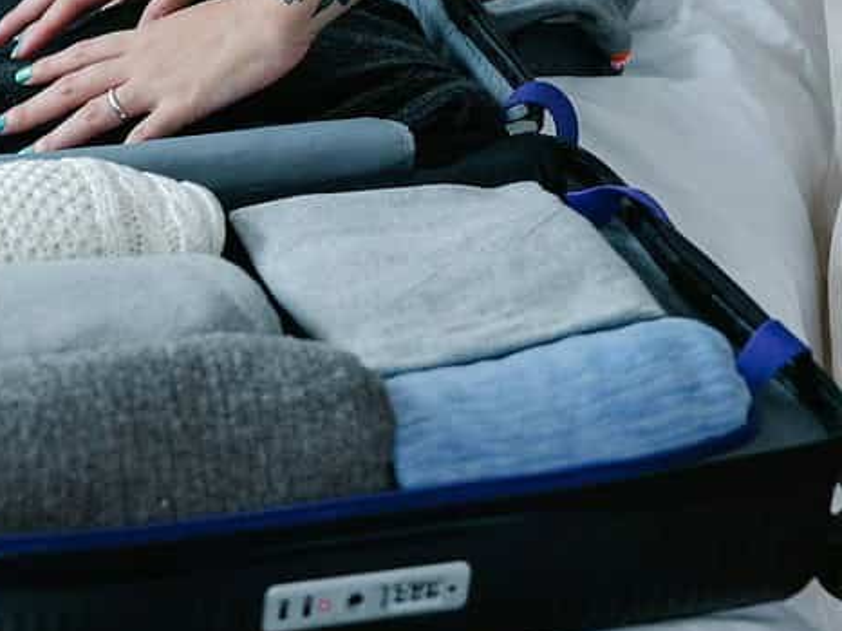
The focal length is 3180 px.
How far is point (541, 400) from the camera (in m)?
1.31
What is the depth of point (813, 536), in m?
1.32
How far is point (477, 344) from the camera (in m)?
1.36
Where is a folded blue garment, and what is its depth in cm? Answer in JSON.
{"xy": [568, 405], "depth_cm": 130.8}
